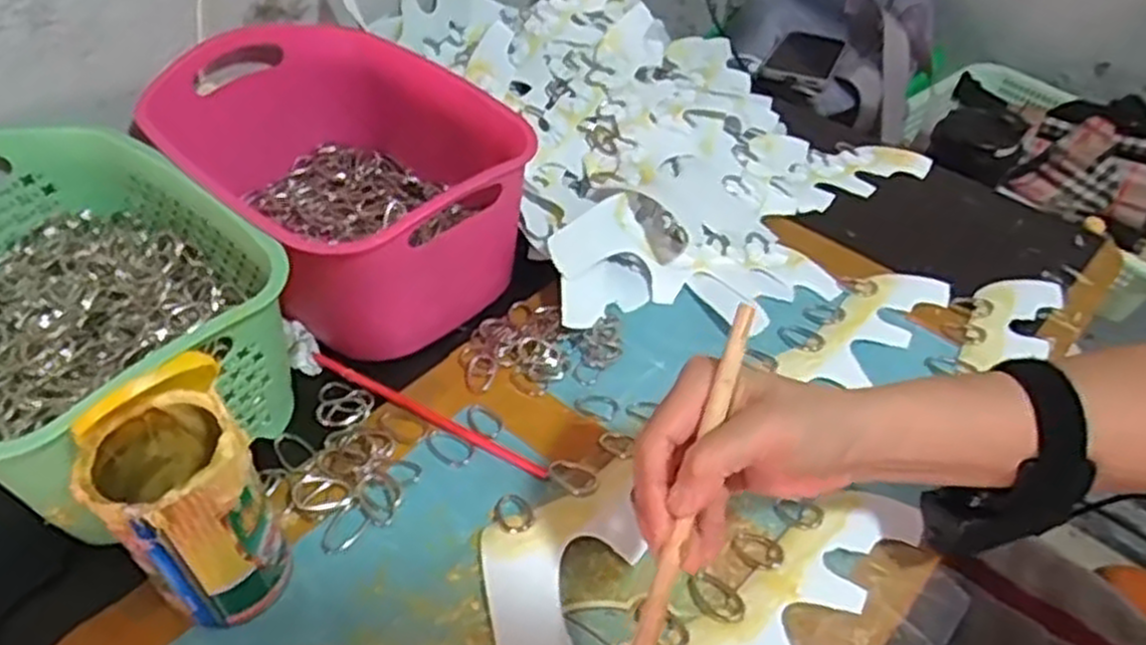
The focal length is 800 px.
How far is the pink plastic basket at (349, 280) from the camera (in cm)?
60.0
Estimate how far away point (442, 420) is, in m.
0.517
